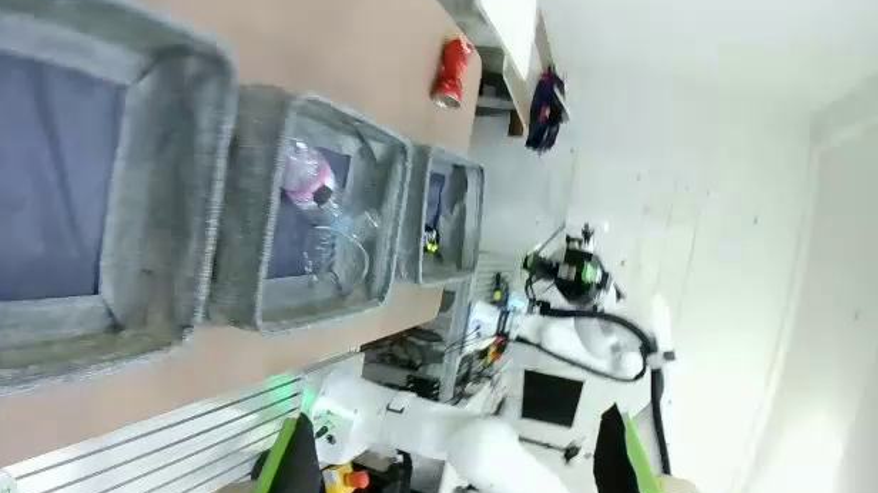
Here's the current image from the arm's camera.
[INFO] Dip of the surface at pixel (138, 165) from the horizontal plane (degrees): 22
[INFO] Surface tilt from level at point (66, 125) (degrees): 1
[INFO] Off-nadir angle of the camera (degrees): 72
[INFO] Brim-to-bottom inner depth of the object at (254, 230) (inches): 3
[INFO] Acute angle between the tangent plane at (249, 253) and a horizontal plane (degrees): 89
